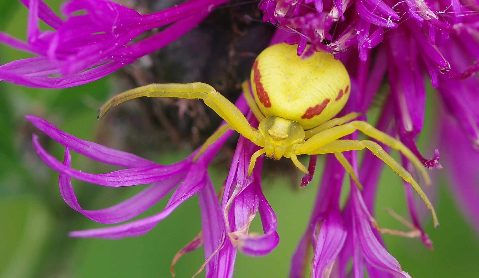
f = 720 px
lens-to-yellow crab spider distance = 4.4 cm
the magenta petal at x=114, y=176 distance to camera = 4.4 cm
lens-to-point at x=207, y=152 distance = 4.9 cm
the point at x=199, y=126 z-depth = 5.6 cm
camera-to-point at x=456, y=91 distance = 5.1 cm
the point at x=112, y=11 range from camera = 4.2 cm
